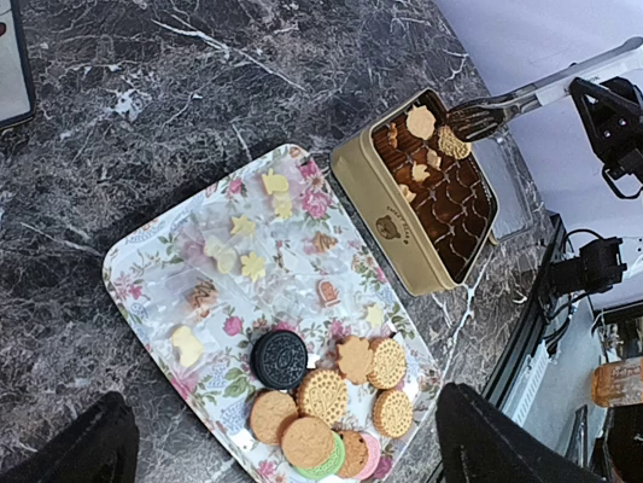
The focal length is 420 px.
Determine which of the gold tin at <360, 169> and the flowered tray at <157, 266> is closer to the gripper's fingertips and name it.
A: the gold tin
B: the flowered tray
B
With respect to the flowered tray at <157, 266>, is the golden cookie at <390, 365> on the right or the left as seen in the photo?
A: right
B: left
A
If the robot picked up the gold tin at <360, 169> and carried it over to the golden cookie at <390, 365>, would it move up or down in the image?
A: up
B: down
B
